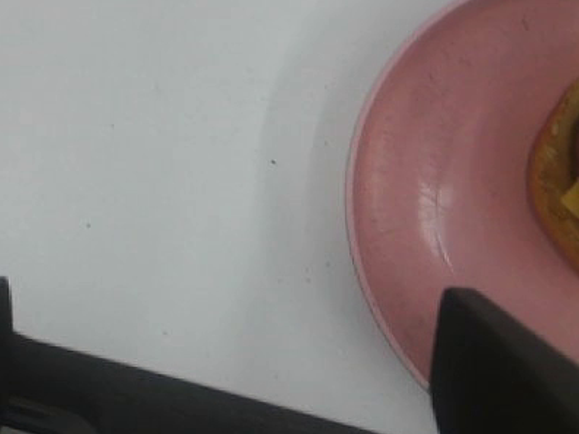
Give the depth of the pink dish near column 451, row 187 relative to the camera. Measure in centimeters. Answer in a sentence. From where the picture was taken, the pink dish near column 451, row 187 is about 31.0 cm away.
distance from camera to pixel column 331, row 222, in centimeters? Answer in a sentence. Pixel column 331, row 222 is at a depth of 30.7 cm.
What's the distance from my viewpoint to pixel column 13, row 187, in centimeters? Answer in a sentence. The distance from the camera to pixel column 13, row 187 is 29.3 cm.
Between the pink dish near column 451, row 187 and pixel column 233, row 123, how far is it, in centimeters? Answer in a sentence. A straight line from pixel column 233, row 123 to the pink dish near column 451, row 187 would be 9.4 cm long.
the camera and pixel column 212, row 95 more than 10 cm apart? yes
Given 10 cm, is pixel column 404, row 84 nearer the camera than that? no
